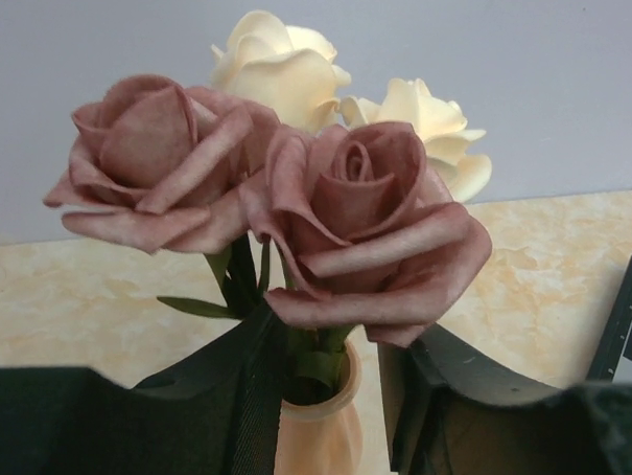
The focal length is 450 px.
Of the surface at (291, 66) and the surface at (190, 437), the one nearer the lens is the surface at (190, 437).
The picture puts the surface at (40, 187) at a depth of 35 centimetres.
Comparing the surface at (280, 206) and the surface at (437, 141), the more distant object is the surface at (437, 141).
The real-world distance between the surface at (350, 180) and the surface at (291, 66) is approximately 6 centimetres.
